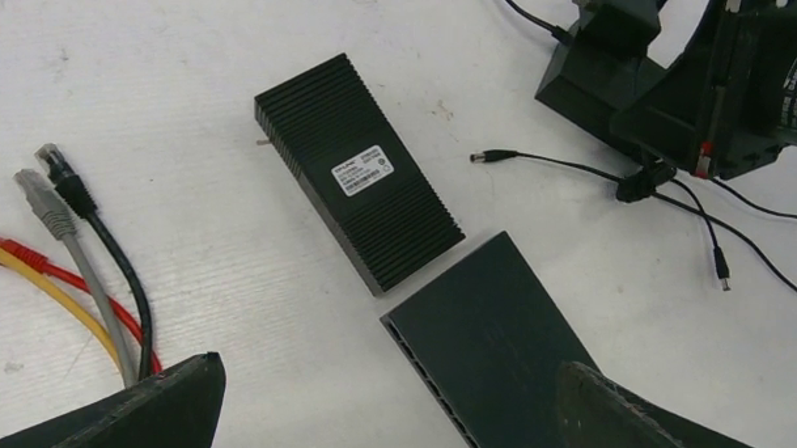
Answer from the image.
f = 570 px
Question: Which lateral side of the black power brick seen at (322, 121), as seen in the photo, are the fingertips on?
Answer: right

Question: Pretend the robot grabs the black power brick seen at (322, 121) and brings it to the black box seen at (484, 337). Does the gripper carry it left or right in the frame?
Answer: right

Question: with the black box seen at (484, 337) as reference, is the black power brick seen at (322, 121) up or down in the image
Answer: up

